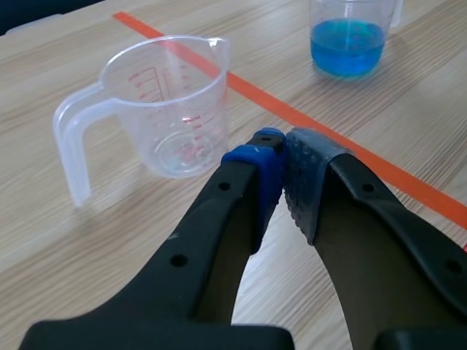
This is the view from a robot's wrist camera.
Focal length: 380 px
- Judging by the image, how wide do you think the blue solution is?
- roughly 7.2 cm
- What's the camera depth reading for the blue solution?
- roughly 37.7 cm
